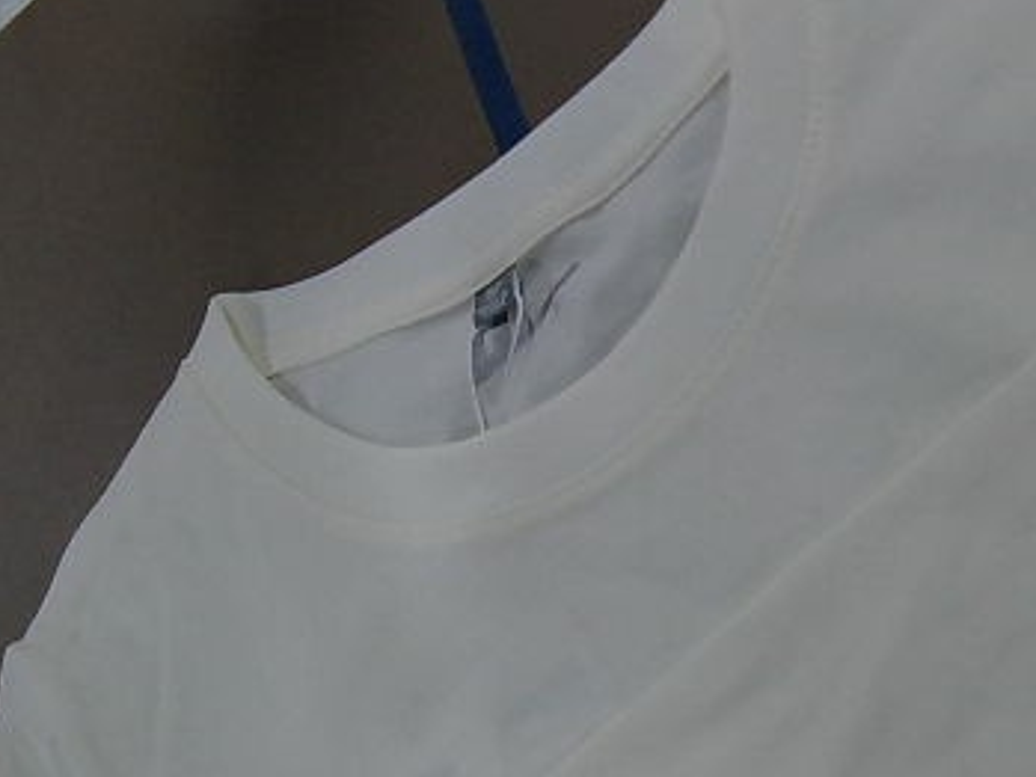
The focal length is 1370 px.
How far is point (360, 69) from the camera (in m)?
0.383
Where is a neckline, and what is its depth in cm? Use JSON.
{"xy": [734, 25], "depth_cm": 32.2}
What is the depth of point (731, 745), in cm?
30.5
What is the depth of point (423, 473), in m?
0.359
